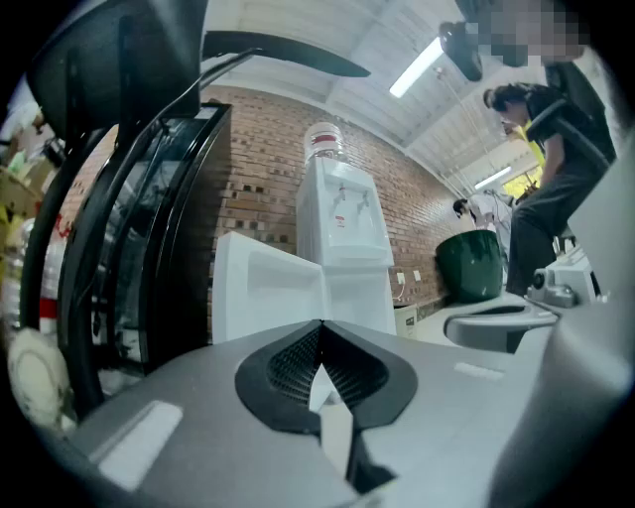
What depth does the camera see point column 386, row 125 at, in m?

Close to 1.945 m.

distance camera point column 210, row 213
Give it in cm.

Approximately 52.7 cm.

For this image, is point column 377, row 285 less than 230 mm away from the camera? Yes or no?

no

